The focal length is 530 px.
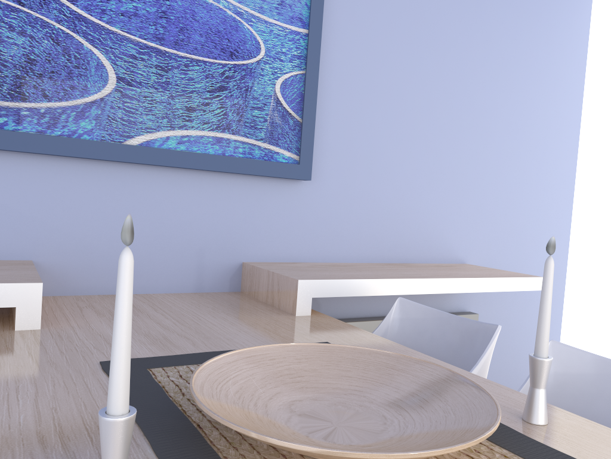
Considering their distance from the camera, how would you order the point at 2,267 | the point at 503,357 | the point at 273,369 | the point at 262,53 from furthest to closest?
the point at 503,357
the point at 262,53
the point at 2,267
the point at 273,369

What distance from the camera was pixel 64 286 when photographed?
71.9 inches

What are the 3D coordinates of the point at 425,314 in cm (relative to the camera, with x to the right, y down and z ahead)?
(41, 29, 180)

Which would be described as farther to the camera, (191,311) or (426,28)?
(426,28)

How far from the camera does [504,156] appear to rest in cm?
290

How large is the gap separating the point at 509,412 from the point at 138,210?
142 centimetres

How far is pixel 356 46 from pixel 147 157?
1083 millimetres

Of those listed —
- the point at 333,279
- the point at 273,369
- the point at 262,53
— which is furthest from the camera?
the point at 262,53

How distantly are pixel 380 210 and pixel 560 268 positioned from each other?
1.45 metres

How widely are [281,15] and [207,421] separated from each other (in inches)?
65.9

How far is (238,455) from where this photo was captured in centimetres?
77

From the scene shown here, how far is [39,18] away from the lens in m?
1.67

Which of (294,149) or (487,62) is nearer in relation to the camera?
(294,149)

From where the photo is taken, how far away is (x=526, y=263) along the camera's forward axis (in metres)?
3.07

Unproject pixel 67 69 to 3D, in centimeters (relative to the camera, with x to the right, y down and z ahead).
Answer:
(-77, -52, 172)

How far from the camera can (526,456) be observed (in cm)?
83

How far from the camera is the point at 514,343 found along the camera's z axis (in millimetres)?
3067

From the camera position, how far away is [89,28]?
1740mm

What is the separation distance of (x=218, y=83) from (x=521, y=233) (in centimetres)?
196

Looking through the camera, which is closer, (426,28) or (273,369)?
(273,369)

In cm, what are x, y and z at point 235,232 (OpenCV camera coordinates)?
(-28, 1, 213)

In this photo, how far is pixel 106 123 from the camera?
1788mm

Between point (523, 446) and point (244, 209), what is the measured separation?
1.48 metres
